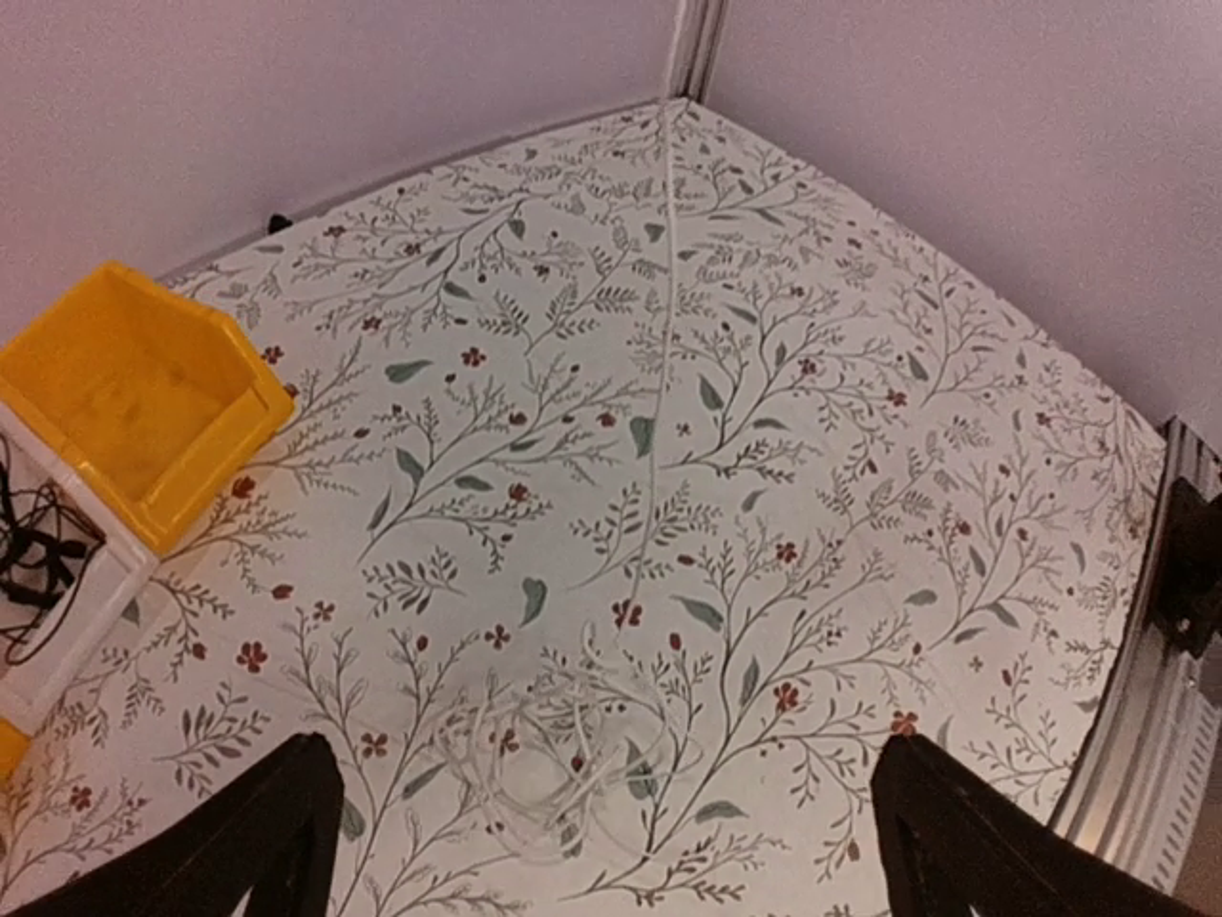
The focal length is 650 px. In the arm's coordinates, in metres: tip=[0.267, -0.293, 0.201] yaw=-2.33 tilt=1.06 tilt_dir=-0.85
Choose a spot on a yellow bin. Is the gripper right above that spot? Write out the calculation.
Yellow bin: pixel (142, 383)
Where the gripper would land: (533, 823)
Gap right in the image ≈ -0.289 m
Gap up in the image ≈ 0.240 m
Image right, in the arm's axes = (cos(yaw), sin(yaw)) = (cos(-2.33), sin(-2.33)) = (-0.688, -0.725)
Image up, in the arm's axes = (-sin(yaw), cos(yaw)) = (0.725, -0.688)
Move = gap right · image right + gap up · image up = -0.289 · (-0.688, -0.725) + 0.240 · (0.725, -0.688) = (0.373, 0.044) m
New position = tip + move = (0.267, -0.293) + (0.373, 0.044) = (0.640, -0.249) m
Length of the move = √(0.373² + 0.044²) = 0.376 m
Lined up (within 0.02 m)? 0.376 ≥ 0.02, so no
